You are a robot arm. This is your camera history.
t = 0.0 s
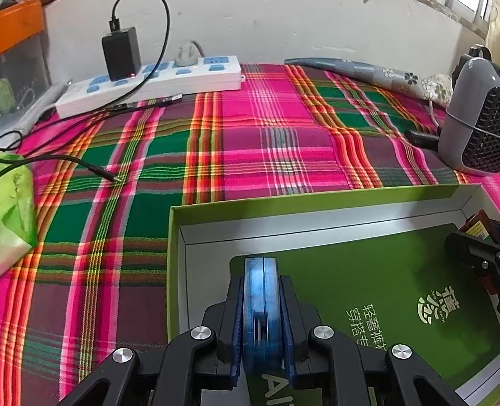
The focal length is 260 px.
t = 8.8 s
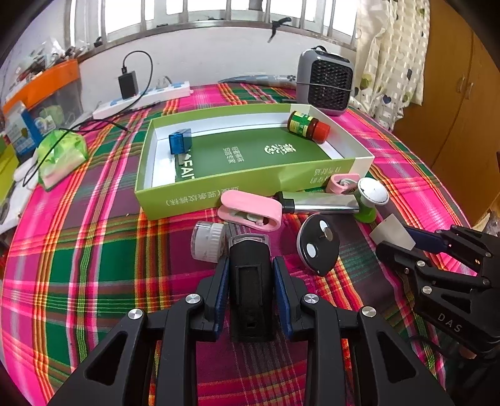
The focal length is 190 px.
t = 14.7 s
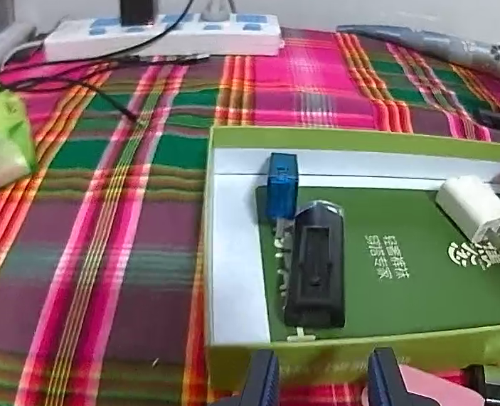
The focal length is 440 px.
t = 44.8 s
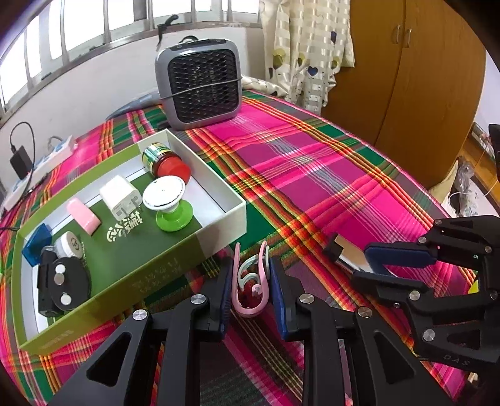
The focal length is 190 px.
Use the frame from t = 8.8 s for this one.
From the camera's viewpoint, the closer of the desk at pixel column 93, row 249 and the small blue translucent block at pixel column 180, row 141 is the desk.
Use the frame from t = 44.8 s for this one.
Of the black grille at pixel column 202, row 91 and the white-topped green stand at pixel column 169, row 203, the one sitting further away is the black grille.
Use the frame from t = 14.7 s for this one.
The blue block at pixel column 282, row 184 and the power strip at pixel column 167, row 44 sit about 11.2 inches from each other.
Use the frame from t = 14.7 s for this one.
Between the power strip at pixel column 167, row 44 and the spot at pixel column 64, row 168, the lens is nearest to the spot at pixel column 64, row 168.
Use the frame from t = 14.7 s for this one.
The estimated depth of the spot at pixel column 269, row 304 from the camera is 7.8 inches.
